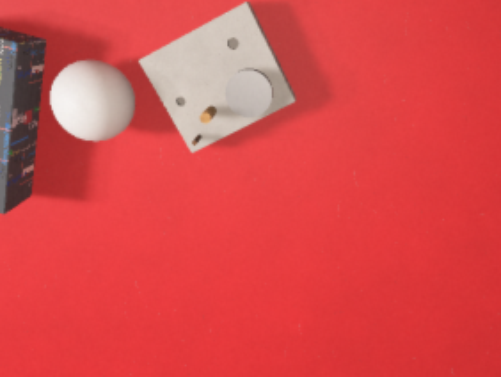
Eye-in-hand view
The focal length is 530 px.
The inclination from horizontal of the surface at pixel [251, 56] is 0 degrees.
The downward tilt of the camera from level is 71 degrees.
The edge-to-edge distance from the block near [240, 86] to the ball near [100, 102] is 16 millimetres.
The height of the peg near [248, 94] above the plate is 13 millimetres.
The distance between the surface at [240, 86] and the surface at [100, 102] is 111 millimetres.
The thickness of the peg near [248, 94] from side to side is 39 millimetres.
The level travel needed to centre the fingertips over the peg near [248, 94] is 23 millimetres.
